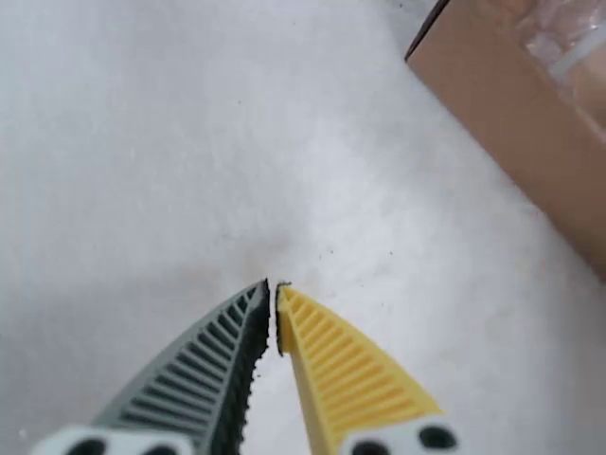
Prompt: What depth does the camera see the spot at pixel (285, 116) at? (Unit: cm) Just the number.
Response: 15.3

Prompt: Using depth, how far is the spot at pixel (293, 211) from the spot at pixel (285, 116)? (Unit: cm) Just the number.
Response: 3.5

Prompt: Estimate the camera's range to the spot at pixel (293, 211). (Unit: cm) Just the number.
Response: 15.2

Prompt: Check whether the spot at pixel (219, 430) lies at a greater depth than the spot at pixel (431, 100). (yes/no)
Response: no

Prompt: Has the spot at pixel (418, 347) got more than 30 cm of space between it and the camera? (yes/no)
Response: no

